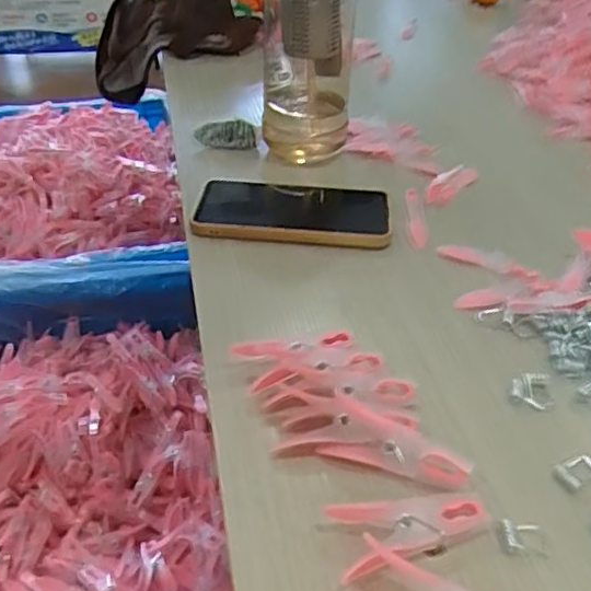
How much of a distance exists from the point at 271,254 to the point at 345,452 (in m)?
0.199

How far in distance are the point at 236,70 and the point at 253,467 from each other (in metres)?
0.618

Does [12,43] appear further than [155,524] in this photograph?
Yes

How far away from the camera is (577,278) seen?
477mm

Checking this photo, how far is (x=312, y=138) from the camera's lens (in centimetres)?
59.4

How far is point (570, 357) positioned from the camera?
1.342 feet

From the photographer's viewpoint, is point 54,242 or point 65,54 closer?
point 54,242

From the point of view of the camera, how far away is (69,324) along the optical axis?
102.4 centimetres

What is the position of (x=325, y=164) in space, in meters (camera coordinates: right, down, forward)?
(0.028, -0.122, 0.606)

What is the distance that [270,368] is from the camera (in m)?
0.390

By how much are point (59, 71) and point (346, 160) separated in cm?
236.5

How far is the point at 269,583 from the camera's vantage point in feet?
0.987

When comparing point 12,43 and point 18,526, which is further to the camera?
point 12,43

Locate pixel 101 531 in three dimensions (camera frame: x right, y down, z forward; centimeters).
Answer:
(-23.4, 28.4, 81.5)

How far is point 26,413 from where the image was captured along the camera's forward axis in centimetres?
84.4

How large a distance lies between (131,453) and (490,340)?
57.8 cm

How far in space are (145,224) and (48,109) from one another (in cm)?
40.8

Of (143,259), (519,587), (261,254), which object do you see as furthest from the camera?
(143,259)

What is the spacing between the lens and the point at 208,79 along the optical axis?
2.739 feet

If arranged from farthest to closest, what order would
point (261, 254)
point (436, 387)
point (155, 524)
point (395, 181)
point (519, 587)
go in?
1. point (155, 524)
2. point (395, 181)
3. point (261, 254)
4. point (436, 387)
5. point (519, 587)

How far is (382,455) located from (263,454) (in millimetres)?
63

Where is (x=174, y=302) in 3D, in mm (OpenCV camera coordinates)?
(-187, 11, 1023)

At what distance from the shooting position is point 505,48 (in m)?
0.841
